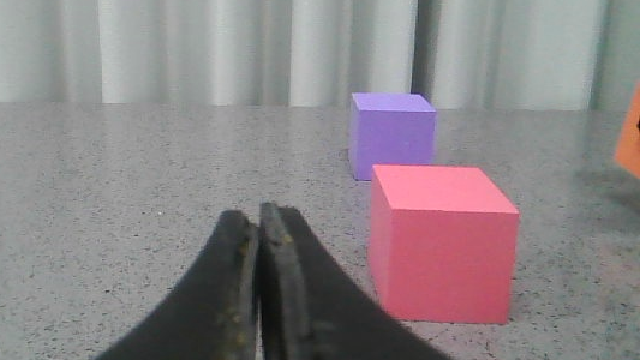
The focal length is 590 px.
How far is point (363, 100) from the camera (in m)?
0.49
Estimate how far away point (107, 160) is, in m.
0.52
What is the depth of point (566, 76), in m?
0.70
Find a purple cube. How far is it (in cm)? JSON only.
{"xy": [390, 125], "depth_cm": 46.5}
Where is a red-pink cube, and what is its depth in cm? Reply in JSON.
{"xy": [443, 223], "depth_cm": 27.8}
